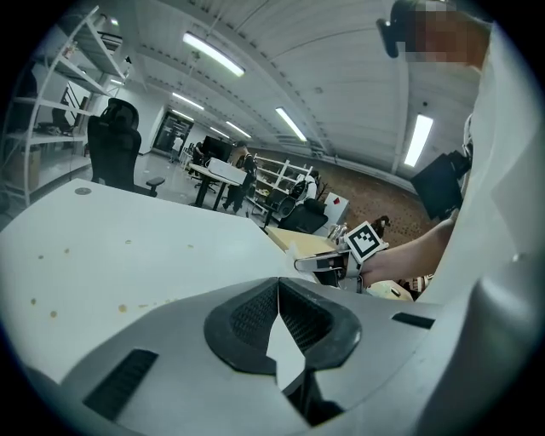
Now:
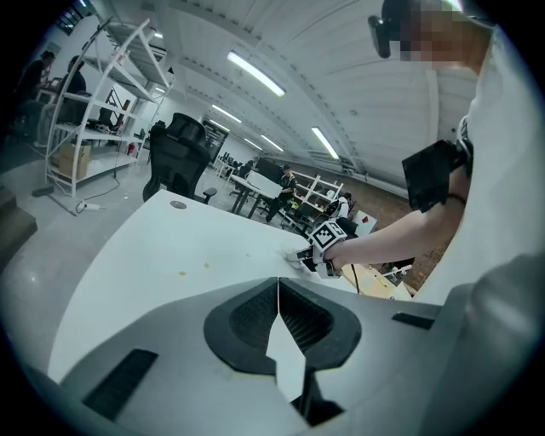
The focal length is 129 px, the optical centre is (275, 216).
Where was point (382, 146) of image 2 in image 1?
[350, 125]
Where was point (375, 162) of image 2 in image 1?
[345, 142]
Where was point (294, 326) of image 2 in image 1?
on the gripper
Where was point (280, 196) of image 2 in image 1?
[244, 182]
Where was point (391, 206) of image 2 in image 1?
[362, 186]
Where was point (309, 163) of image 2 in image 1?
[278, 148]
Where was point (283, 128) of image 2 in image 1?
[248, 112]
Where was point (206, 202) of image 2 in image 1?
[153, 194]
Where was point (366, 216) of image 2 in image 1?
[337, 198]
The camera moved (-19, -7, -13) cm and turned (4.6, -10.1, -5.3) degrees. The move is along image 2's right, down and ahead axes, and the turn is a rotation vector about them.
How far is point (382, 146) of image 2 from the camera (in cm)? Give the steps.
Same point in image 1: (350, 125)
Lens distortion: too large to triangulate
Depth ≈ 207.1 cm
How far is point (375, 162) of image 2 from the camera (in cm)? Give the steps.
Same point in image 1: (345, 142)
Lens distortion: too large to triangulate
Depth ≈ 275.6 cm
